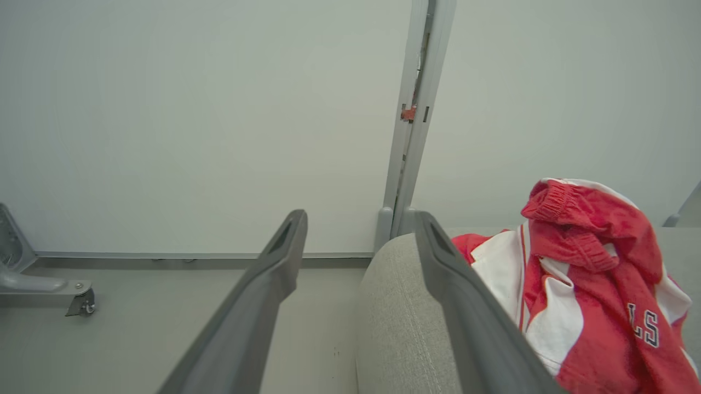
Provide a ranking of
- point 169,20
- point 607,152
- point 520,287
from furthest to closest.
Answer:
1. point 607,152
2. point 169,20
3. point 520,287

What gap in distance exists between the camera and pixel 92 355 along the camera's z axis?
0.56 metres

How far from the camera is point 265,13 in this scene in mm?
494

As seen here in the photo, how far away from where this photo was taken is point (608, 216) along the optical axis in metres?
0.21

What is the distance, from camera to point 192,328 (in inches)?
25.33

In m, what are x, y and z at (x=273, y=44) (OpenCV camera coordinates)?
(-0.156, -0.338, 0.522)

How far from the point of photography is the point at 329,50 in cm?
53.7

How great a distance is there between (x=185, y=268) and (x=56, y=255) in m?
0.35

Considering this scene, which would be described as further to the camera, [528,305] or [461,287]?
[528,305]

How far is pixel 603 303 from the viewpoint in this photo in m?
0.21

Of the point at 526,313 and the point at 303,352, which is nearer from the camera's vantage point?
the point at 526,313

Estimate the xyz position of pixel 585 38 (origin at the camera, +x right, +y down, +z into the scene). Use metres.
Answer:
(0.497, -0.381, 0.548)

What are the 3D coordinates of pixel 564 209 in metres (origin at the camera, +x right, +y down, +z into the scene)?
(0.184, -0.005, 0.228)

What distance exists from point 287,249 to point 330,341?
62.6cm

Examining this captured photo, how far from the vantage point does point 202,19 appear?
0.49 m

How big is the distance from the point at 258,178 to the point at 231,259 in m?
0.28

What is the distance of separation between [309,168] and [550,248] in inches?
20.83

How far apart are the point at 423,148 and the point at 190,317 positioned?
0.72m

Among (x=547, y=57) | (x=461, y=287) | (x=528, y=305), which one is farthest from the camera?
(x=547, y=57)

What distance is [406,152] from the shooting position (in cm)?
66.3

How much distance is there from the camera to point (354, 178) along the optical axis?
0.68 metres

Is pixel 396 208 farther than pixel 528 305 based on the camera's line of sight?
Yes

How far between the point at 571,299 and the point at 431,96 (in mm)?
507
